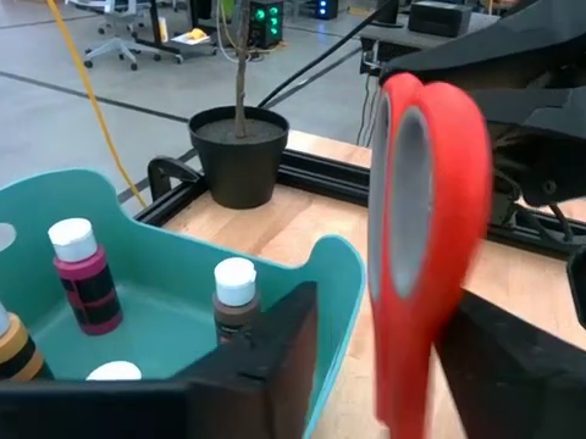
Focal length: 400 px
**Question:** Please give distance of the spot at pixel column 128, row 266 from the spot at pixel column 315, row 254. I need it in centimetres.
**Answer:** About 18.9 cm, straight-line.

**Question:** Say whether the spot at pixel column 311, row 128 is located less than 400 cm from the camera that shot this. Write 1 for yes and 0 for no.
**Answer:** 1

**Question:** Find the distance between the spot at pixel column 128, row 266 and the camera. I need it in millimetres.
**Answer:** 381 mm.

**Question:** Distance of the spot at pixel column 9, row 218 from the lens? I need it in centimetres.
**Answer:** Roughly 31.7 cm from the viewpoint.

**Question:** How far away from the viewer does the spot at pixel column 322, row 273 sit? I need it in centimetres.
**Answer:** 29.0 cm or so.

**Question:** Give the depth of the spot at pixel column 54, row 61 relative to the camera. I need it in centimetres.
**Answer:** Roughly 372.1 cm from the viewpoint.

